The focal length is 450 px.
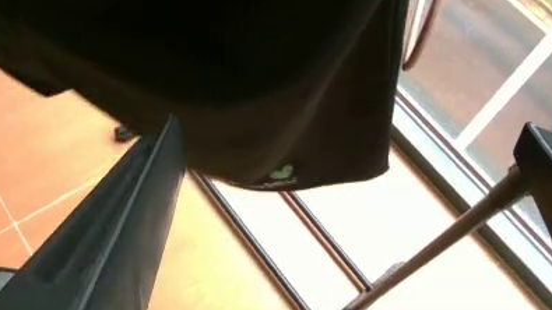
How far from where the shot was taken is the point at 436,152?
1.25 metres

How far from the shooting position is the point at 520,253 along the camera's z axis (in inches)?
42.92

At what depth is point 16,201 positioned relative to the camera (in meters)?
1.11

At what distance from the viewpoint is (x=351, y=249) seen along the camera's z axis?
3.664 feet

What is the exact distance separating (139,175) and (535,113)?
1.10 m

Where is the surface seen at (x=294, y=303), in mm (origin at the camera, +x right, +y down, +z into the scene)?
(43, 349, 1051)

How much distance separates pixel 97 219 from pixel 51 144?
48.16 inches

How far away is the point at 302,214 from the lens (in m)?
1.15

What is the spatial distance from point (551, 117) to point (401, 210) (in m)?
0.43

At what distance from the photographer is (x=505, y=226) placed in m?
1.13

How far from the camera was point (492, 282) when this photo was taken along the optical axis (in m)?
1.09

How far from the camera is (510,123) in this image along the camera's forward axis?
108.0 cm

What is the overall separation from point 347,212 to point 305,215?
0.11m

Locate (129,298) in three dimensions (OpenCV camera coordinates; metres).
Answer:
(-0.032, 0.032, 0.102)

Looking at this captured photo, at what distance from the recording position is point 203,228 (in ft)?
3.71

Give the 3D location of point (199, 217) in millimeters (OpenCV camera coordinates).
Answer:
(-190, 156, 1146)

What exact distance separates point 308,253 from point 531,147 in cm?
102.2
